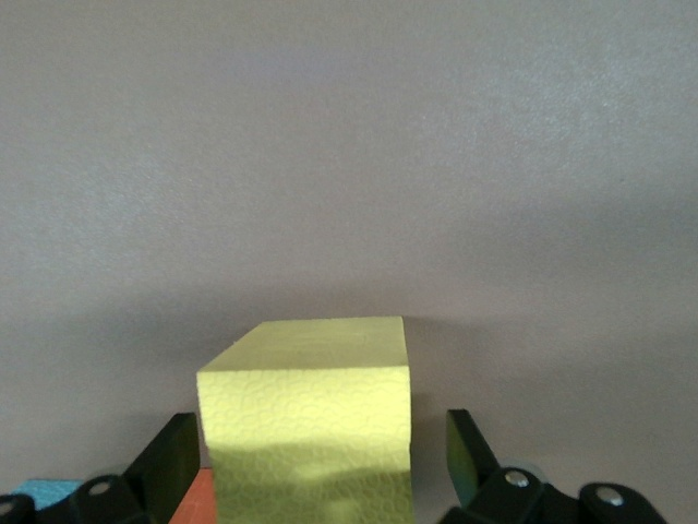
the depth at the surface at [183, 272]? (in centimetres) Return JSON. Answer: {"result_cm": 18.1}
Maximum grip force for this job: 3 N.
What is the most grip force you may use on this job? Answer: The maximum grip force is 3 N.
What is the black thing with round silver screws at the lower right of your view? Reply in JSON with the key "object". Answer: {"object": "gripper finger"}
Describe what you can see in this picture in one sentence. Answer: A yellow textured block sits between two black gripper fingers in front of a plain grey surface, with bits of something orange-red and something light blue showing at the lower left.
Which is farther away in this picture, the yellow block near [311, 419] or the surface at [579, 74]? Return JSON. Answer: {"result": "surface at [579, 74]"}
